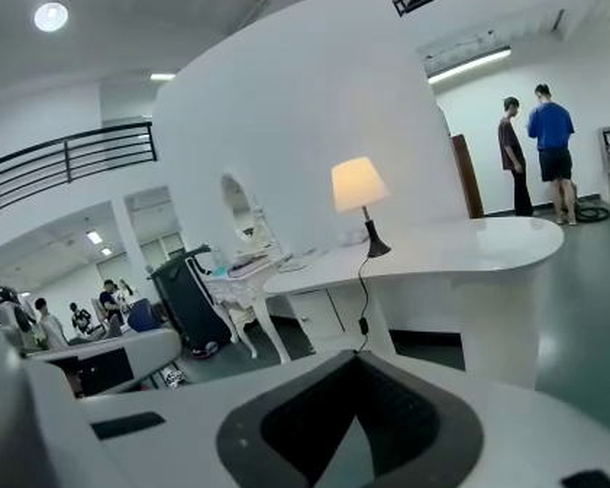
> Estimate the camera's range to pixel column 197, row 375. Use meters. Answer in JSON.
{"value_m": 1.911}
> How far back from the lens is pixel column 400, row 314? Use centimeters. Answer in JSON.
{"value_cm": 122.9}
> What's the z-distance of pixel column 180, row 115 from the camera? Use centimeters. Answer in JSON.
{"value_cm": 238.9}
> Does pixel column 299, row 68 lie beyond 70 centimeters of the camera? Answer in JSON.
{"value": true}
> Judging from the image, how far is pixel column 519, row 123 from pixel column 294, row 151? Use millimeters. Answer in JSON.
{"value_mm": 3204}
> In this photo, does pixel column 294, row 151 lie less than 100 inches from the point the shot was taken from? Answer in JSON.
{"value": true}
